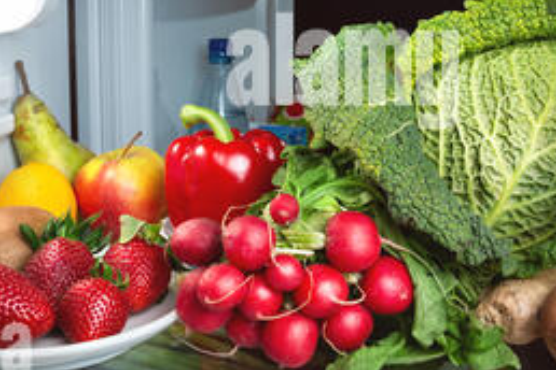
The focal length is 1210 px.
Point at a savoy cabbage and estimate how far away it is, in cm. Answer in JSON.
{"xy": [505, 121], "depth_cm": 80.5}
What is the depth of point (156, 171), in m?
0.969
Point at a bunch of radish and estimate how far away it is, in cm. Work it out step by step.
Position in the image: (287, 282)
Opposite edges: (184, 276), (412, 293)
Apparent span = sqrt((412 - 184)**2 + (293 - 276)**2) = 229 px
Real span ~ 13.5 cm
Depth = focal length * real span / apparent span = 1210 * 13.5 / 229 = 71.3 cm
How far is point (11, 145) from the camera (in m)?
0.974
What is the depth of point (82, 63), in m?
1.097
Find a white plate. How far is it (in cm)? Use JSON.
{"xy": [46, 345], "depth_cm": 70.3}
